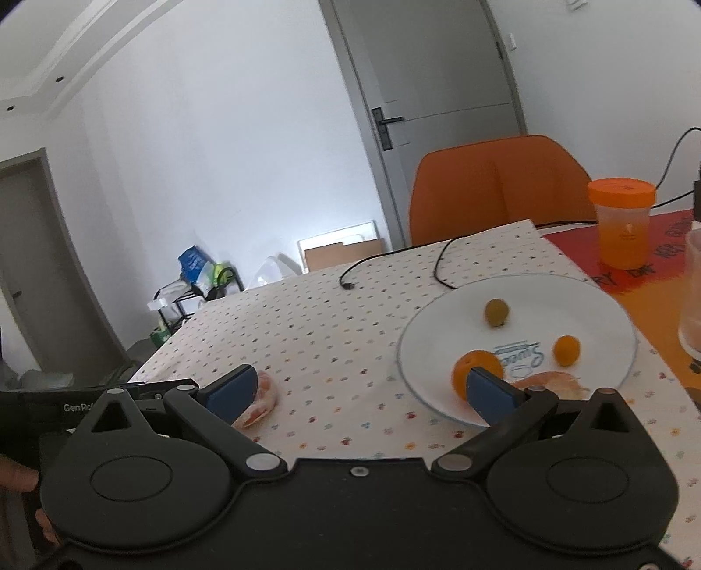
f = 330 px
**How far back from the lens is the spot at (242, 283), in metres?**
2.047

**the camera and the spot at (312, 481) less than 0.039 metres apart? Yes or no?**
no

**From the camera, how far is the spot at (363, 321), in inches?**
16.2

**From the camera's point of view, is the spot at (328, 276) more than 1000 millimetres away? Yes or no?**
no

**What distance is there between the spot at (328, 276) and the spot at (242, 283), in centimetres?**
161.9

